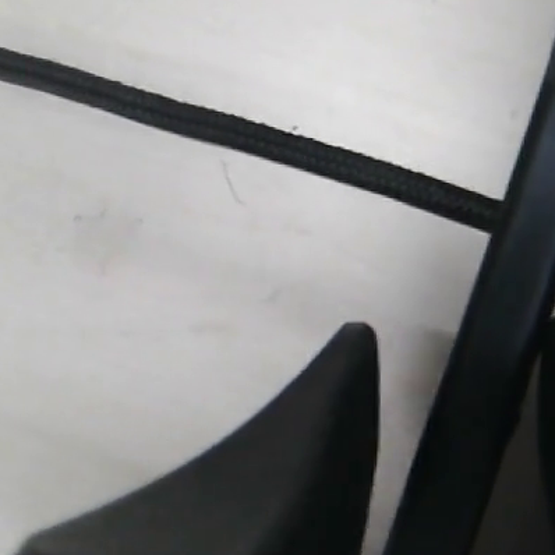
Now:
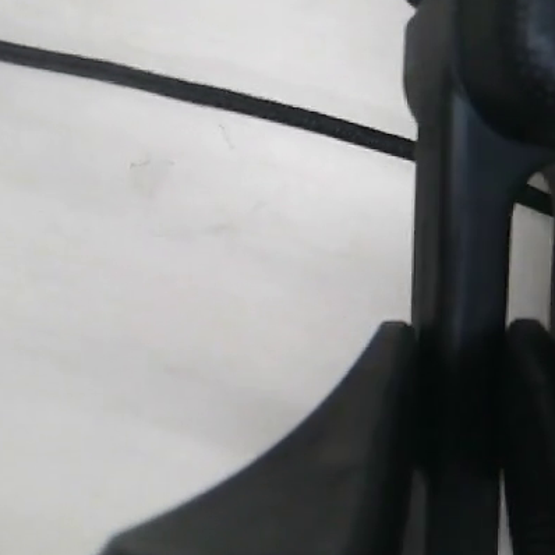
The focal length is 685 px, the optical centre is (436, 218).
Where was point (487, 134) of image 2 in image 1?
moved
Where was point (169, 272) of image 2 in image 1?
[124, 392]
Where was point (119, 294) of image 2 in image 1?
[44, 421]
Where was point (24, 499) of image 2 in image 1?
out of view
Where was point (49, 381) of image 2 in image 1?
out of view
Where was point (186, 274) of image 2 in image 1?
[149, 396]
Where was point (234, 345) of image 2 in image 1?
hidden
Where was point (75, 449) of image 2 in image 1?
out of view
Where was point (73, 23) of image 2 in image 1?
out of view
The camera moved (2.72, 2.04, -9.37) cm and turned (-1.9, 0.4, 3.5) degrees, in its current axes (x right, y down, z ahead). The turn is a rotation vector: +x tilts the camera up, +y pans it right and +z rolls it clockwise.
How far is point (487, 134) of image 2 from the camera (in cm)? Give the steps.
In image 1: it moved, so can't triangulate
Depth ≈ 10.3 cm
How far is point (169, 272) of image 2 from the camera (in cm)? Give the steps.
In image 1: (124, 392)
Lens distortion: small
Without the rotation = (124, 392) rotated by (1.9, -0.4, -3.5) degrees = (131, 387)
Disparity in y = 387 - 272 = 115 px
Pixels from centre = 387 - 218 = 169 px
Depth = (focal length · move down - pixels from centre · move ahead) / disparity = (685 · 2.04 - 169 · (-9.37)) / 115 = (1397.4 - (-1583.53)) / 115 = 2980.93 / 115 = 25.9 cm
